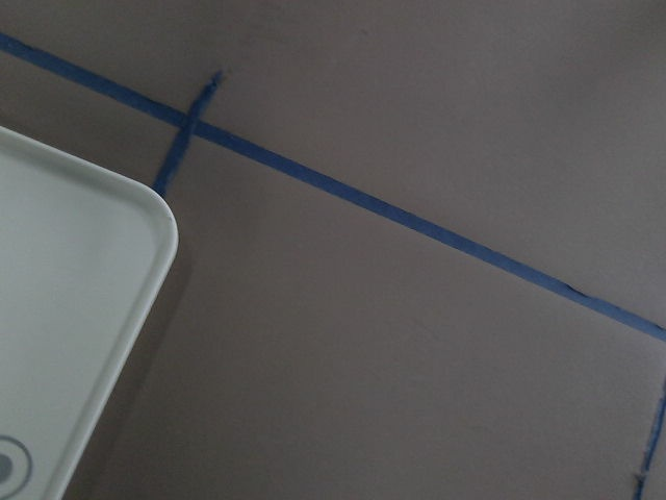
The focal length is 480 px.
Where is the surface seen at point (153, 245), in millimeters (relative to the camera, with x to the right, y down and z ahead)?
(-105, -4, 284)

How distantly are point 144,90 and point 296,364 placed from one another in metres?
0.19

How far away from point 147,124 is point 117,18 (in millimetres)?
68

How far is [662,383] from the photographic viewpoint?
370 mm

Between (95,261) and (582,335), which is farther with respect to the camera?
(582,335)

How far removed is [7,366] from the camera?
26.3 cm

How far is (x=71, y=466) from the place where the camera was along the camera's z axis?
264 millimetres

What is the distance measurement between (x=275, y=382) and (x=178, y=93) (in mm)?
189

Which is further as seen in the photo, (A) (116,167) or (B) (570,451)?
(B) (570,451)

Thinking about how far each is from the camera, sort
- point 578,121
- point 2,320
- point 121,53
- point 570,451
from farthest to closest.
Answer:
point 578,121
point 570,451
point 121,53
point 2,320

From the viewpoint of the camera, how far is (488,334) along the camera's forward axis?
338mm

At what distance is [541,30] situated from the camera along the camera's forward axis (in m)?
0.37

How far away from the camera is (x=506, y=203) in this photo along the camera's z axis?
34.9 centimetres

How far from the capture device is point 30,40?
0.28 metres

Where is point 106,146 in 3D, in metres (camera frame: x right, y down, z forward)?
(-0.135, -0.063, 0.287)

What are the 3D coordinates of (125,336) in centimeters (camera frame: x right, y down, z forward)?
(-11.8, 4.8, 27.4)

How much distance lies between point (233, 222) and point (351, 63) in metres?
0.14

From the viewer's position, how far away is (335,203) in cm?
31.8

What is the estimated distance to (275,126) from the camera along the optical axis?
12.31 inches

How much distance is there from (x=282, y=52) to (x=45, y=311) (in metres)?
0.21

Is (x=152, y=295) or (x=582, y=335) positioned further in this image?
(x=582, y=335)

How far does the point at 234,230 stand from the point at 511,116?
0.22 m

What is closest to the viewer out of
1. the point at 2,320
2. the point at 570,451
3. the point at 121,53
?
the point at 2,320
